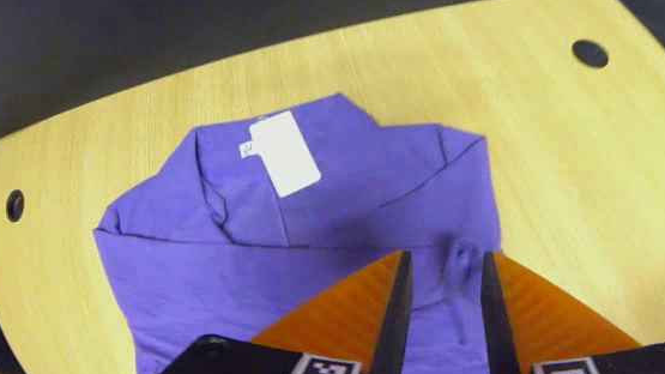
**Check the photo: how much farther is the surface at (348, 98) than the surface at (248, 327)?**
0.070 m

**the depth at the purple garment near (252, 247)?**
0.372 m

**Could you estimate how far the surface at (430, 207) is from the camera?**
0.353 m

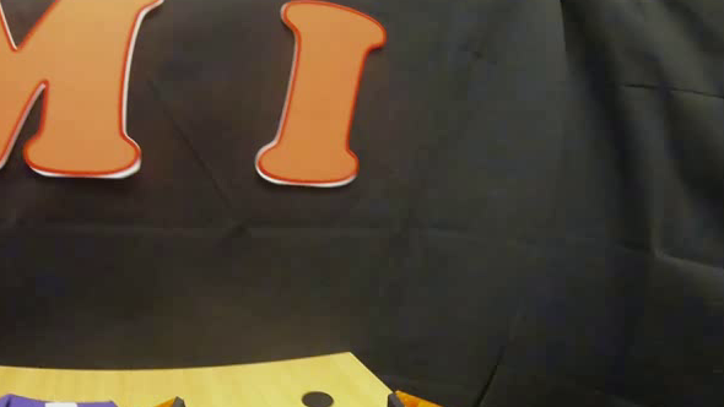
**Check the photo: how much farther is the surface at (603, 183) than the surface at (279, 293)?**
0.135 m

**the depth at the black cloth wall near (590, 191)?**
0.773 m

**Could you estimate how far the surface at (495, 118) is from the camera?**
0.731 m

